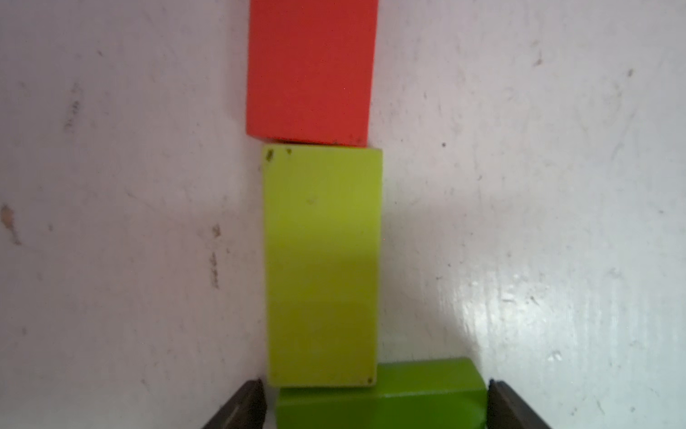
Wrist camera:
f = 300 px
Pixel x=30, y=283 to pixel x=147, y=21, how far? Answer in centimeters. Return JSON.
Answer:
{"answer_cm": 7.6}
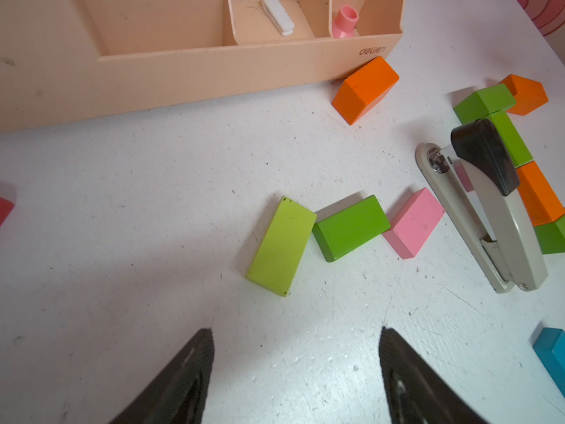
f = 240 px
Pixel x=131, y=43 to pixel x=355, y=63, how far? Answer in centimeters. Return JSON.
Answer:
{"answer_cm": 18.1}
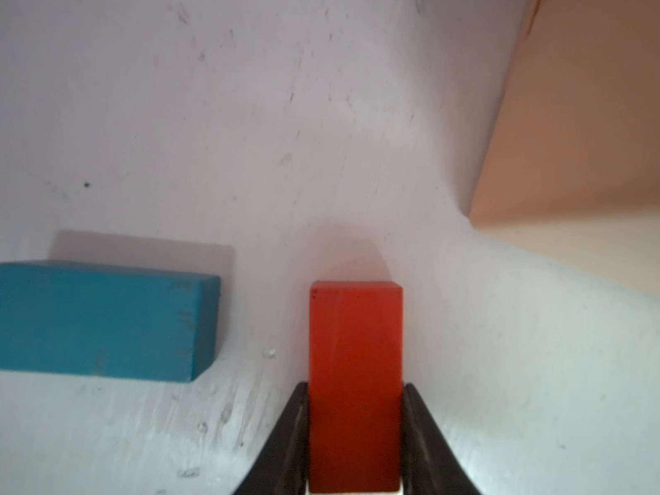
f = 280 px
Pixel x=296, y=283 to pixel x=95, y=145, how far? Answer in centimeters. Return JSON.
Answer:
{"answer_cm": 8.0}
